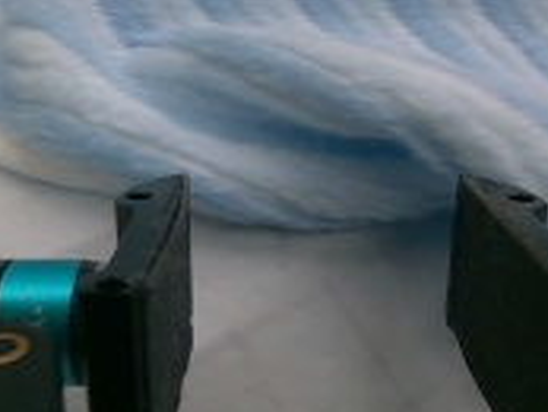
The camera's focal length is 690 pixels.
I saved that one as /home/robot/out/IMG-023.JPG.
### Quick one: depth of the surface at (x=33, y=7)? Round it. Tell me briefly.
Its depth is about 0.13m.

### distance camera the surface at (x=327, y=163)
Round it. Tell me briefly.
Depth: 0.12m.

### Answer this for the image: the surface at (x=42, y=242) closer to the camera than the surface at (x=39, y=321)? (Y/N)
N

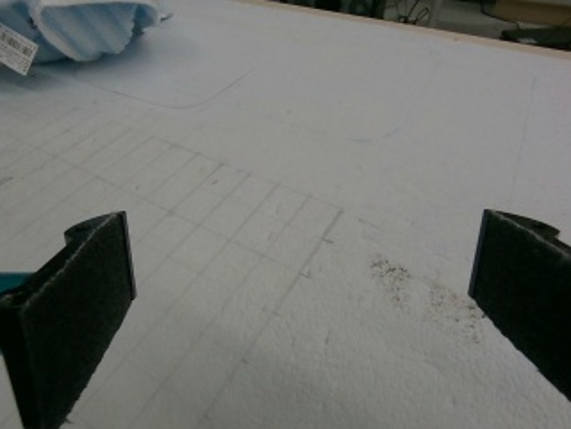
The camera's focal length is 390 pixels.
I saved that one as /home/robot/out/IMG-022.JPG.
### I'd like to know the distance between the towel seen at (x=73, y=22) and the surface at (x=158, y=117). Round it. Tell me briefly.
It's about 0.12m.

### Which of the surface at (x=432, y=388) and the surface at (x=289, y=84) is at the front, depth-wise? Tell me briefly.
The surface at (x=432, y=388) is nearer the lens.

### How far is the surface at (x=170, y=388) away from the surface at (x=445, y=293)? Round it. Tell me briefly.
About 0.12m.

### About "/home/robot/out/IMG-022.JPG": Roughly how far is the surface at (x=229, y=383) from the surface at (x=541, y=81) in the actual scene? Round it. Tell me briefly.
Roughly 0.32m.

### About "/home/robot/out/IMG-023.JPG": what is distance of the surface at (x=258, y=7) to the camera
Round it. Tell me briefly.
Roughly 0.14m.

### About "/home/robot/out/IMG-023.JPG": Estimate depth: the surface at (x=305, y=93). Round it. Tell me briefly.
The depth is 0.11m.

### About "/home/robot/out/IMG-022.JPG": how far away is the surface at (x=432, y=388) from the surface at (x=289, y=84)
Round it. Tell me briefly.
Looks like 0.24m.

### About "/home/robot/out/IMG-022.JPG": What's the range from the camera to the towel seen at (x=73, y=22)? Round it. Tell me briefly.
Estimated at 0.30m.

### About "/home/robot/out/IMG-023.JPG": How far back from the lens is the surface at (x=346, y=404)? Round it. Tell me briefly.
Its depth is about 0.11m.

